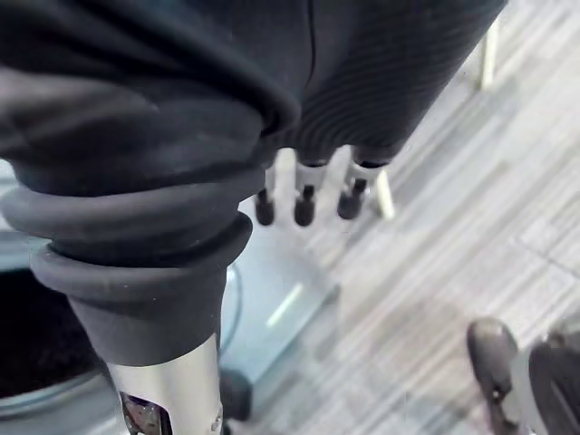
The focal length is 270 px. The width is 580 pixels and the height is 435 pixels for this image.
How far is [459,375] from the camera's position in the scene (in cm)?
46.2

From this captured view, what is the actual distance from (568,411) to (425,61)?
262 mm

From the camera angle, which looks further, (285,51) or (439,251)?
(439,251)

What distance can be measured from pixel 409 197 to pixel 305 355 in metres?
0.417

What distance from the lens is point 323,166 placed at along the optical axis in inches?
5.25

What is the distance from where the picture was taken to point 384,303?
558 millimetres

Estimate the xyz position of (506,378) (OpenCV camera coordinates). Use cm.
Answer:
(32.8, 22.3, 40.1)

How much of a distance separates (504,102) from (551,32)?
7.43 inches

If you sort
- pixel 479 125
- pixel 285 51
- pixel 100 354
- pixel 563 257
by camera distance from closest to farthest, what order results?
1. pixel 285 51
2. pixel 100 354
3. pixel 563 257
4. pixel 479 125

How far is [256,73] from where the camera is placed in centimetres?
5.3

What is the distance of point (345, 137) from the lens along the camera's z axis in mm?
101

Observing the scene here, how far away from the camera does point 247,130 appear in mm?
62

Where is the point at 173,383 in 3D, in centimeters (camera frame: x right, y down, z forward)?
(-3.4, 4.8, 8.4)

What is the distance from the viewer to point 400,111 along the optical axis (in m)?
0.088

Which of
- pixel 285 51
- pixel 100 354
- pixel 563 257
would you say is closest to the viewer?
pixel 285 51

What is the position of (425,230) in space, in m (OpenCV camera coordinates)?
(0.292, 0.007, 0.565)

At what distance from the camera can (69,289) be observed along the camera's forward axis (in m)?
0.060

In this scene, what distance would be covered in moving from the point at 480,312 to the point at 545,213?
0.674 ft

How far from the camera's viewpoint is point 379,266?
58.7 cm

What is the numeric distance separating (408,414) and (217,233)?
0.574 meters

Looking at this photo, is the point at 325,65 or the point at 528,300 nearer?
the point at 325,65

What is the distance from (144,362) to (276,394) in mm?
630
